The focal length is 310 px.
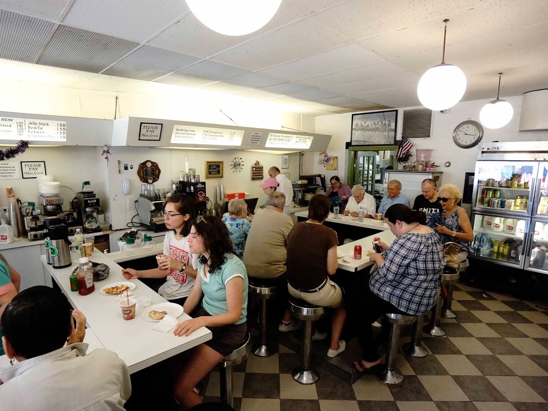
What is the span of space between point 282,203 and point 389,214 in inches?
44.6

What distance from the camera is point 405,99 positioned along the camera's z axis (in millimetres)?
5347

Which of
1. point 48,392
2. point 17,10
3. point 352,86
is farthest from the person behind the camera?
point 352,86

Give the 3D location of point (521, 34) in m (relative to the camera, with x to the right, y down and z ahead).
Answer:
(2.03, -1.41, 2.61)

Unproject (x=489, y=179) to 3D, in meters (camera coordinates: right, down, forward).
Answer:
(3.27, -0.40, 4.77)

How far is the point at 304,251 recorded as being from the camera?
266cm

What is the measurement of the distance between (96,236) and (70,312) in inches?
147

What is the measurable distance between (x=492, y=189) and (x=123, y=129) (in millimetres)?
5443

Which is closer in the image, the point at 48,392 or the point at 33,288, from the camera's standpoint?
the point at 48,392

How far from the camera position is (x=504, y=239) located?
4.79 m

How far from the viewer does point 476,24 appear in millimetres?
2440

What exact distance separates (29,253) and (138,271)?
2.29 meters

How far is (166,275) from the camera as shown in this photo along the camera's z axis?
2465mm

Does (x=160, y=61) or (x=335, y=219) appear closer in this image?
(x=160, y=61)

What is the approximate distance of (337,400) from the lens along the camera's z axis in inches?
97.7

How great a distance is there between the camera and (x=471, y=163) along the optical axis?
541cm

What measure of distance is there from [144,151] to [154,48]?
7.48 ft

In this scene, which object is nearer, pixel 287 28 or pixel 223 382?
pixel 223 382

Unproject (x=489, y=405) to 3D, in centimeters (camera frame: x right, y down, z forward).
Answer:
(172, 159, 246)

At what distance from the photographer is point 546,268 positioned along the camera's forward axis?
4.32m

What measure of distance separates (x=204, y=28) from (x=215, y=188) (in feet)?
12.2

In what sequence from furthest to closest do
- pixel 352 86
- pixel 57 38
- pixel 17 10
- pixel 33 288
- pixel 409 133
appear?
pixel 409 133
pixel 352 86
pixel 57 38
pixel 17 10
pixel 33 288
